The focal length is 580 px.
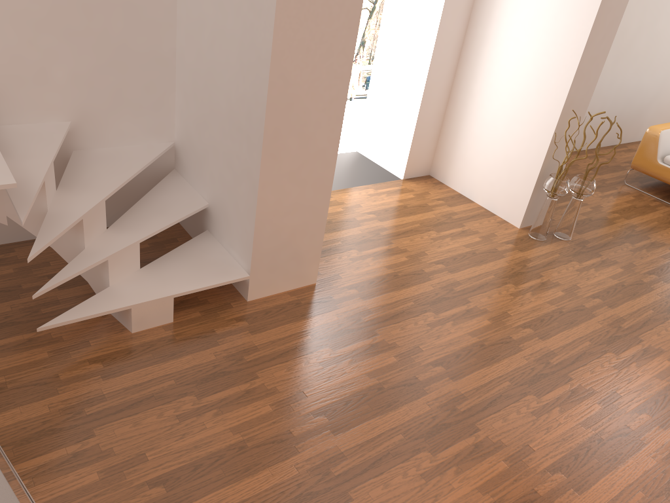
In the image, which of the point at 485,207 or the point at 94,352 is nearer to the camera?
the point at 94,352

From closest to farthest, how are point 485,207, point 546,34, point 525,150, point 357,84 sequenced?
point 546,34 → point 525,150 → point 485,207 → point 357,84

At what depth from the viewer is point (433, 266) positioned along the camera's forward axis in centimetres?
417

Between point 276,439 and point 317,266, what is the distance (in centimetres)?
130

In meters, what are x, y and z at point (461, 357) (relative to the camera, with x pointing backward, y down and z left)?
(-3.32, 0.61, -0.73)

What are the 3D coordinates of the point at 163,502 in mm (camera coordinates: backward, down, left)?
(-2271, 982, 672)

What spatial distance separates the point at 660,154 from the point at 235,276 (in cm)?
489

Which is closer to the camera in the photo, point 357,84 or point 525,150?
point 525,150

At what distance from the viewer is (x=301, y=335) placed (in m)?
3.28

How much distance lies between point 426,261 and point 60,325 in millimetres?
2457

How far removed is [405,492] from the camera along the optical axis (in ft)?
8.16

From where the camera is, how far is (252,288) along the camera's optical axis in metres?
3.44

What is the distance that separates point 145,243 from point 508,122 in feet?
9.99

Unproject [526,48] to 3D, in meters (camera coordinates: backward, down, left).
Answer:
(-4.55, -1.59, -1.50)

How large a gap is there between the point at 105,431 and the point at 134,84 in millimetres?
2100

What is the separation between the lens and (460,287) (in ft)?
13.0

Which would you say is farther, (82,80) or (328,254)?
(328,254)

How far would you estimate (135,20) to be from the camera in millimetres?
3379

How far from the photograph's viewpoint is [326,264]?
396 cm

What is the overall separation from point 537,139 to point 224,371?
3.14 m

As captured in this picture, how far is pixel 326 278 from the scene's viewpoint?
3.81m

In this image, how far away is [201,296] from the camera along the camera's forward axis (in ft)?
11.3

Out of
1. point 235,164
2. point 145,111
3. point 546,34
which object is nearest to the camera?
point 235,164
